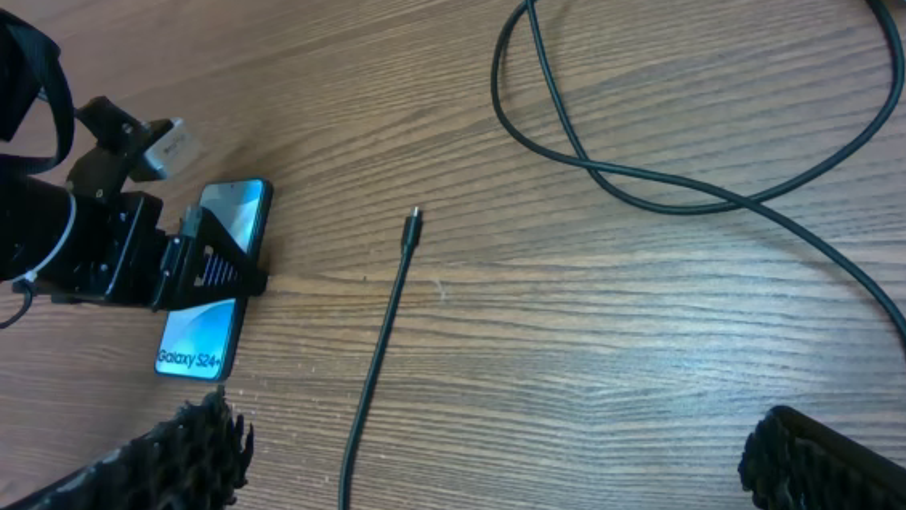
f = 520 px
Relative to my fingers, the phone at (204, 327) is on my left.
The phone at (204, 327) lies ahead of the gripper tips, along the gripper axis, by 25.2 centimeters.
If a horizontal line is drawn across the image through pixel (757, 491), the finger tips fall above it.
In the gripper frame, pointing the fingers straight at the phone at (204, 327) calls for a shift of 23.0 centimeters to the left and 15.0 centimeters down.
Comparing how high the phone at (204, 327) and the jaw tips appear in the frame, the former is higher.
